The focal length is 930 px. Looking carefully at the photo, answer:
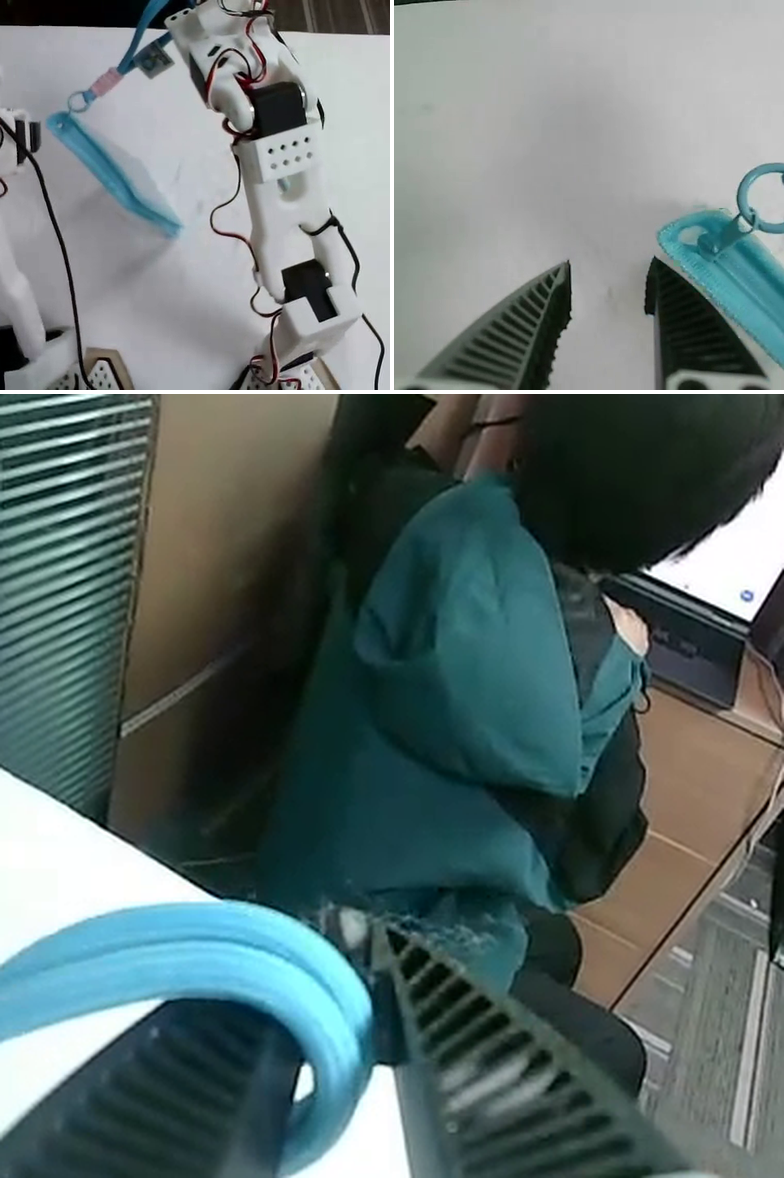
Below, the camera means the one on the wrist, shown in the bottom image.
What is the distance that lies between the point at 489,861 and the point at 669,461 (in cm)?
41.7

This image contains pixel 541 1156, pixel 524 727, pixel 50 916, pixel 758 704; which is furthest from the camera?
pixel 758 704

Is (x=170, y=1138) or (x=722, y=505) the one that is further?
(x=722, y=505)

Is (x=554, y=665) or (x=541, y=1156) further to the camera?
(x=554, y=665)

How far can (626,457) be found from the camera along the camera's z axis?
0.848m

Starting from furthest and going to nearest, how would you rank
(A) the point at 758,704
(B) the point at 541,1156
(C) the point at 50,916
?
(A) the point at 758,704
(C) the point at 50,916
(B) the point at 541,1156

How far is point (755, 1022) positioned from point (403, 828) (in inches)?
46.58

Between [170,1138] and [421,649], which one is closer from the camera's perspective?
[170,1138]

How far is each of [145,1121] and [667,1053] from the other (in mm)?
1758

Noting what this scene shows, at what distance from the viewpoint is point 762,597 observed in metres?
1.506

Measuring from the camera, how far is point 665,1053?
170.9cm

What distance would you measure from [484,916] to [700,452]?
1.693 ft

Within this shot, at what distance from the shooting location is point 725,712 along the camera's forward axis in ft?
4.270

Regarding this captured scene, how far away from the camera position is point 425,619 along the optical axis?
89.4 cm

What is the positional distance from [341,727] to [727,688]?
63.5cm

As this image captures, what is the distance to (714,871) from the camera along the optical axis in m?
1.431

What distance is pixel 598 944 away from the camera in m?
1.588

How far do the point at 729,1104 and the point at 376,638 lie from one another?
1178mm

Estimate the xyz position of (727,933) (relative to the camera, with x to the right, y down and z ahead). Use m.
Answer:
(0.734, 0.323, 2.025)

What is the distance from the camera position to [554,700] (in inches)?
34.37

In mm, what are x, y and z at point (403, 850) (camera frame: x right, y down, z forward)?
(12, 71, 1011)

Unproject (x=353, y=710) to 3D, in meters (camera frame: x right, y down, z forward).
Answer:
(-0.042, -0.082, 1.015)

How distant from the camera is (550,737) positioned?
865 millimetres
